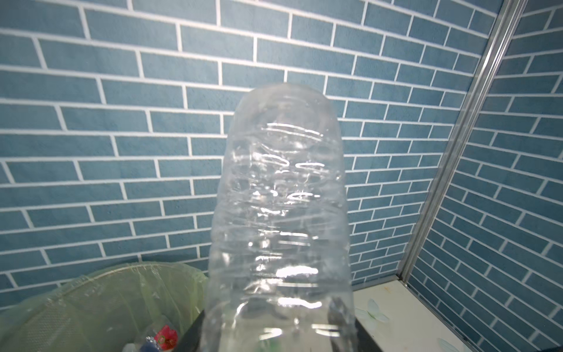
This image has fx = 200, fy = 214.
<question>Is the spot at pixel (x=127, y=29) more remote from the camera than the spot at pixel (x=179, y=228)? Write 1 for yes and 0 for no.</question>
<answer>0</answer>
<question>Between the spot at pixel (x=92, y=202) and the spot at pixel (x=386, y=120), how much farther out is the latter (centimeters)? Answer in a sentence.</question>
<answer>I'd say 13.5 centimeters.</answer>
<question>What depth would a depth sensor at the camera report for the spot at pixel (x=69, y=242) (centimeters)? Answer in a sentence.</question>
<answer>The depth is 39.4 centimeters.</answer>
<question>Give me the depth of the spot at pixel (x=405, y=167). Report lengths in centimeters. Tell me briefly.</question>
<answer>Roughly 60.7 centimeters from the viewpoint.</answer>
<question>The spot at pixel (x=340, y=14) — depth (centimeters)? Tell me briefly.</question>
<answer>About 37.8 centimeters.</answer>
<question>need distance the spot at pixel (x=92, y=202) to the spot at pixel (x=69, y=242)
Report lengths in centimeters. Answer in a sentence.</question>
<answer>That's roughly 9.7 centimeters.</answer>
